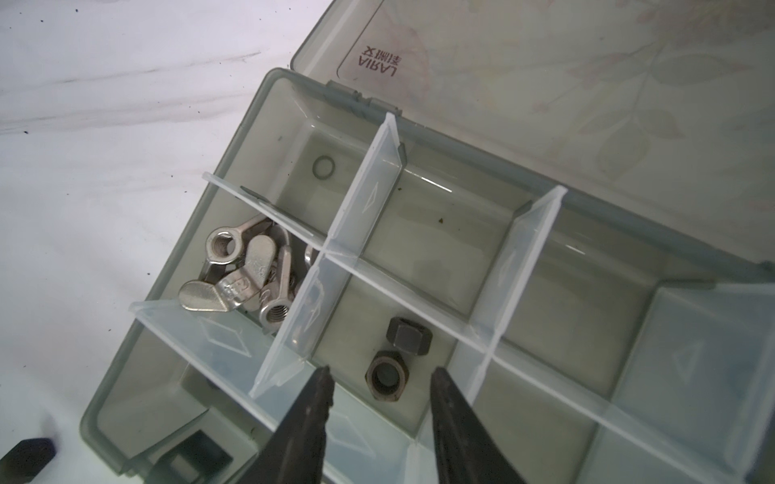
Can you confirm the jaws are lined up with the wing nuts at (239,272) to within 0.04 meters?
no
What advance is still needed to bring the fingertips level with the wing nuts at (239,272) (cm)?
5.9
